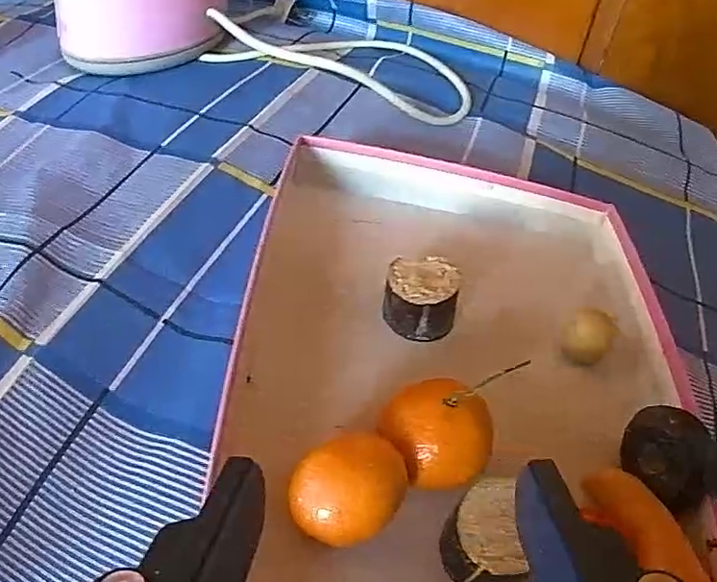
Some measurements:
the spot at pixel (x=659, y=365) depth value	9.7 inches
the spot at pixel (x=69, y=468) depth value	7.5 inches
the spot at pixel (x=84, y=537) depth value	6.9 inches
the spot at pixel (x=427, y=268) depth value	10.1 inches
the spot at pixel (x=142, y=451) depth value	8.0 inches
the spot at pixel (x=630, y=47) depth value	18.9 inches
